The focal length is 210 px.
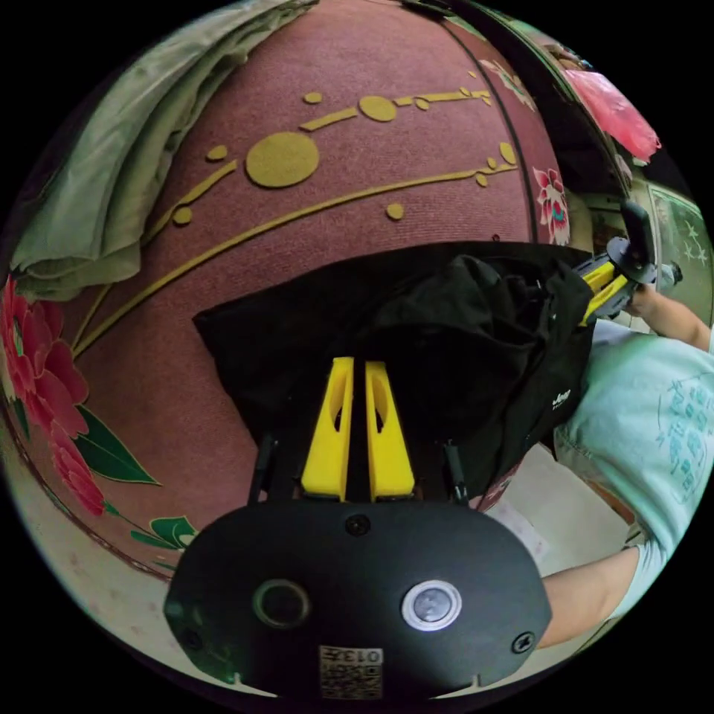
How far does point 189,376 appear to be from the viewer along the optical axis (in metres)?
0.160

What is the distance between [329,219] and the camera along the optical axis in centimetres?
14.5

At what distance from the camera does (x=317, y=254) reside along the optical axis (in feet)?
0.508

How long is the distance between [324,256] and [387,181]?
0.297 feet

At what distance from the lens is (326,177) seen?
129 millimetres

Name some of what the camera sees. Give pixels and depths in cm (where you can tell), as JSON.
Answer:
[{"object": "pink bag", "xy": [613, 112]}, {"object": "maroon bedspread", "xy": [335, 216], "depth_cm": 14.5}, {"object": "black hoodie", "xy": [461, 335]}]

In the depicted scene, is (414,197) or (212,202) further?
(414,197)

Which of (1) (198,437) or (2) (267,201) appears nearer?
(2) (267,201)

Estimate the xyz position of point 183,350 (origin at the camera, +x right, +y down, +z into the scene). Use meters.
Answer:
(-0.164, -0.011, 0.150)

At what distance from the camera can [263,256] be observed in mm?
143

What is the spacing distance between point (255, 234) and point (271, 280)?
0.133 feet

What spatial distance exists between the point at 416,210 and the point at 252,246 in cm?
14.9

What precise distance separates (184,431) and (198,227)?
20.8 centimetres

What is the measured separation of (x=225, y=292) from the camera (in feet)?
0.475

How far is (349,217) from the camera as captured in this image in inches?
5.85

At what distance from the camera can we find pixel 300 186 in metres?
0.127

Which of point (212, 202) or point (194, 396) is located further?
point (194, 396)

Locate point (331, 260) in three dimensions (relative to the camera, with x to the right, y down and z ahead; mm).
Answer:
(-25, -85, 160)
